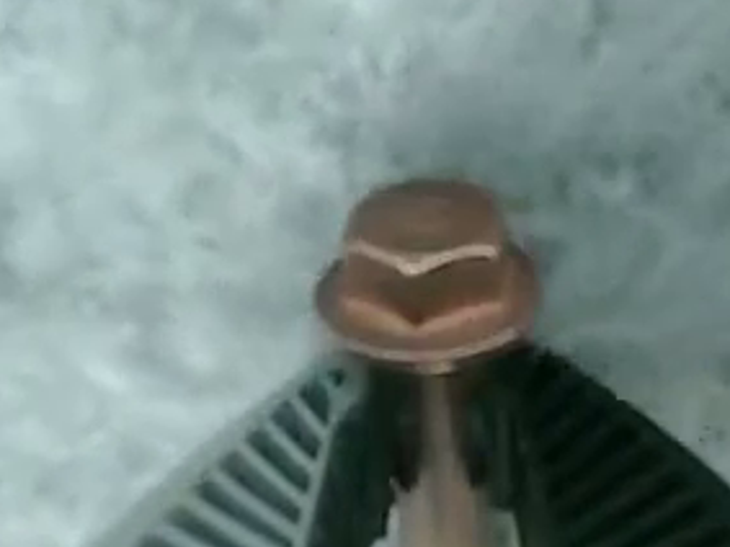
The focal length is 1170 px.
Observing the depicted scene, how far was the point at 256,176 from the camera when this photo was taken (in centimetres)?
11.6

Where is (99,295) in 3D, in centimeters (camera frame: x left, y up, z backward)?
(2.7, -0.2, -12.7)

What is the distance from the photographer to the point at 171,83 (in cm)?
11.2

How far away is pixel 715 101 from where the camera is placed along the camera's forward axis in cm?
10.5

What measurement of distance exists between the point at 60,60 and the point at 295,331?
0.035 metres

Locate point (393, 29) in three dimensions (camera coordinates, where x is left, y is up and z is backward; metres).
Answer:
(-0.003, 0.022, -0.106)

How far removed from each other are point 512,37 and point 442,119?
11 mm

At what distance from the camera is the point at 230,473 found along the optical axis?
10.7 centimetres

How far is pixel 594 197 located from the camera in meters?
0.112

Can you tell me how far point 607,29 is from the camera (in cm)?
10.3

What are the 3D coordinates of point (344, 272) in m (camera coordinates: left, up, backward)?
(0.002, 0.000, -0.109)

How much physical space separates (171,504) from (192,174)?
0.106ft

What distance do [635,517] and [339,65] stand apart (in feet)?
0.159

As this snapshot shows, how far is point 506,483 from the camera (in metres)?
0.115

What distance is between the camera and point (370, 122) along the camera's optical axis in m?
0.111

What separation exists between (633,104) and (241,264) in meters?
0.043

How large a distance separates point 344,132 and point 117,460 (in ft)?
0.166

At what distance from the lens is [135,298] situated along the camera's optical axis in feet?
0.415
